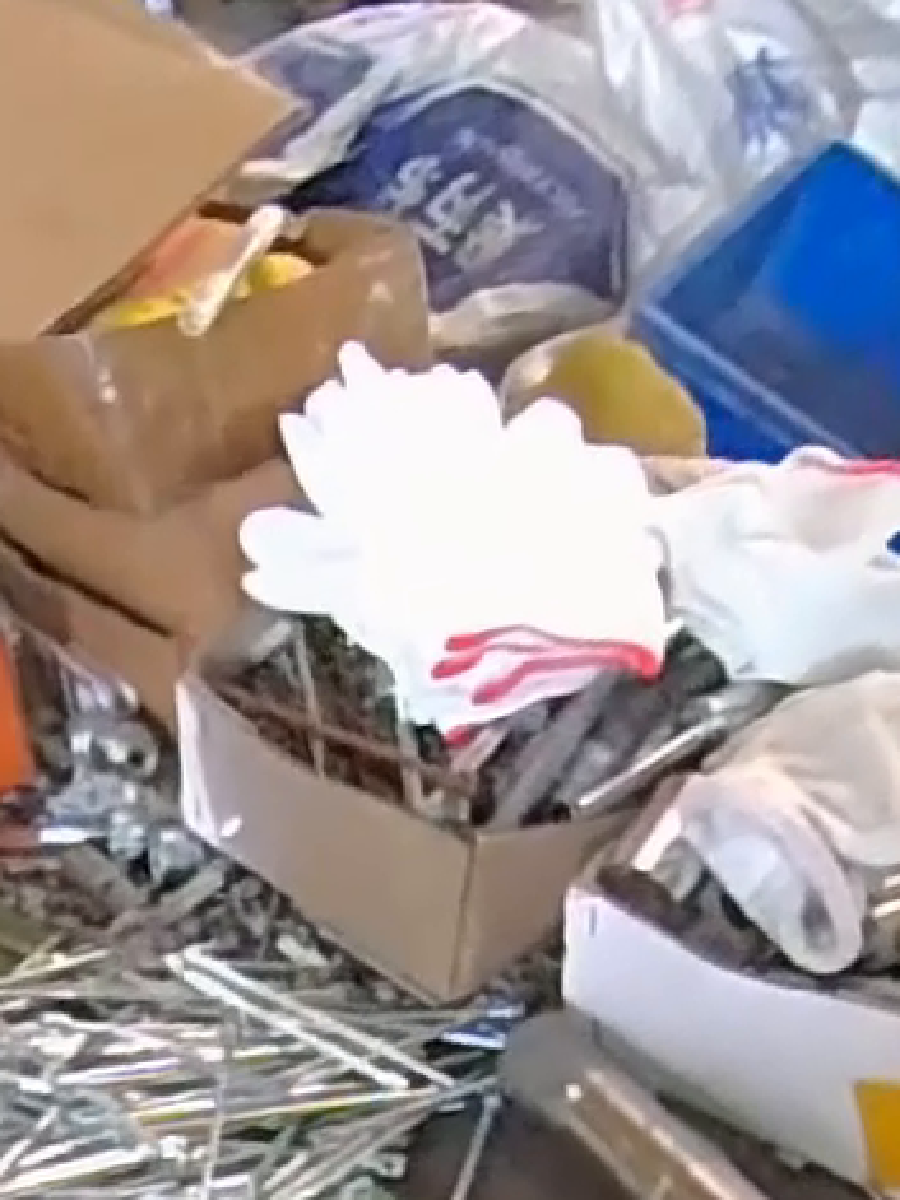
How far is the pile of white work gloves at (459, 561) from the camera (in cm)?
58.7
